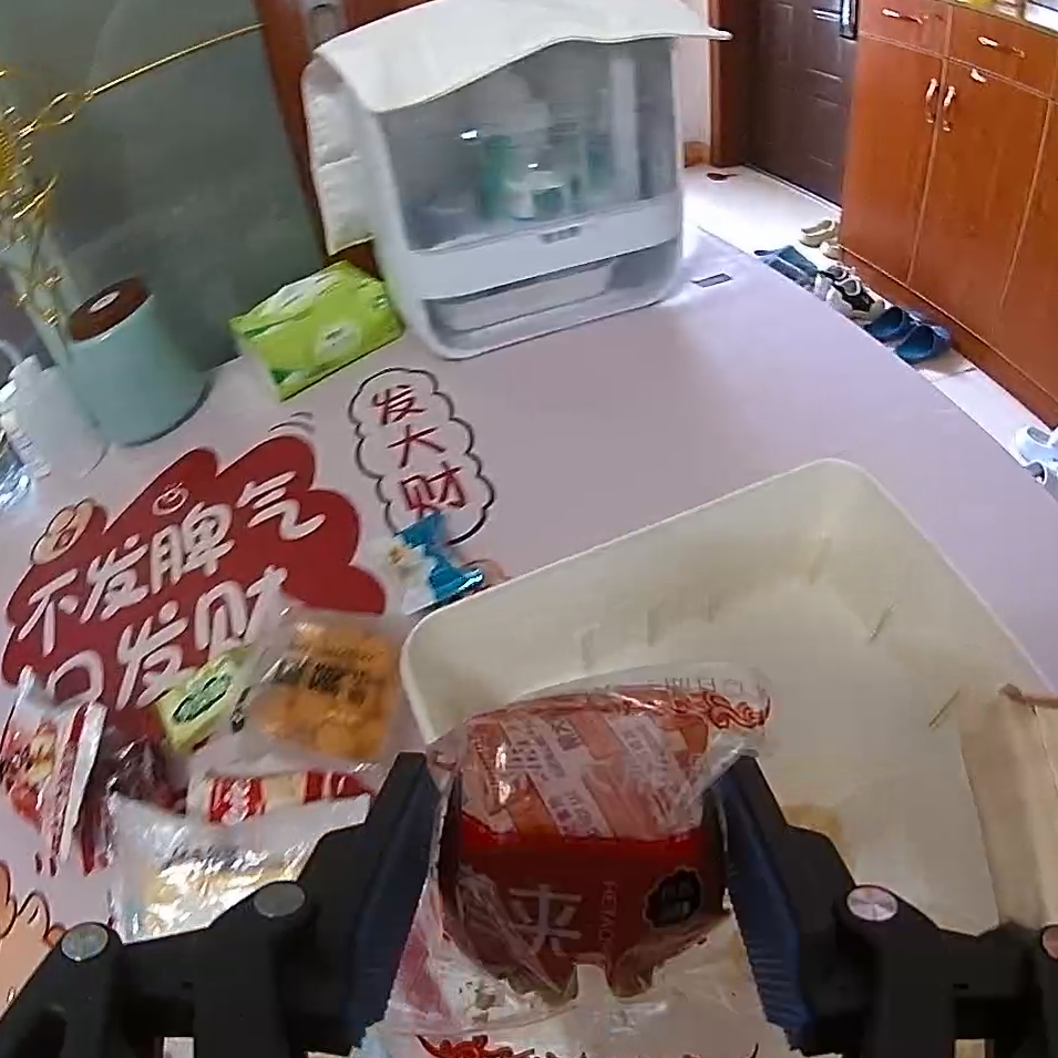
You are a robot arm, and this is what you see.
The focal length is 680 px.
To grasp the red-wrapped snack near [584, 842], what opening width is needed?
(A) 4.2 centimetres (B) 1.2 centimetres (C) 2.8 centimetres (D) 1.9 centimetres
(A)
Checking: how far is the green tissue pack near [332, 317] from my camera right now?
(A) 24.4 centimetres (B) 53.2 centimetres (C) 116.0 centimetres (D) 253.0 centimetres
(B)
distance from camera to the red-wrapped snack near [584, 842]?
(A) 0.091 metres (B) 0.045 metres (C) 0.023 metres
(A)
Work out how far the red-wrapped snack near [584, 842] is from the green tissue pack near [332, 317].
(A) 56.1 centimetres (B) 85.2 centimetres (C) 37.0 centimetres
(A)
